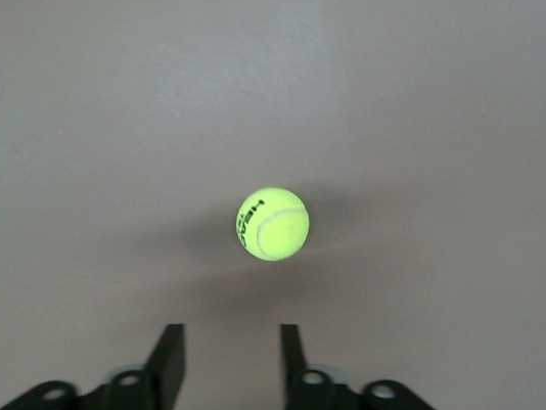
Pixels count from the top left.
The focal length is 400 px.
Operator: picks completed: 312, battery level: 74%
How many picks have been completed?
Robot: 312 picks
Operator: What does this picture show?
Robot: A bright yellow-green tennis ball rests on a plain grey surface, with two black gripper fingers at the bottom edge.
Operator: How much distance lies between pixel x=502, y=52 and the ball near x=271, y=222, point to point, in cm? Just the number.
Robot: 25.8
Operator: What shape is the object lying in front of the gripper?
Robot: Round, like a sphere
Operator: What's the camera's distance to pixel x=409, y=163, in cm? Just the number.
Robot: 37.2
Operator: How far into the scene is the ball near x=271, y=222, counting from the camera, in cm? Just the number.
Robot: 32.2
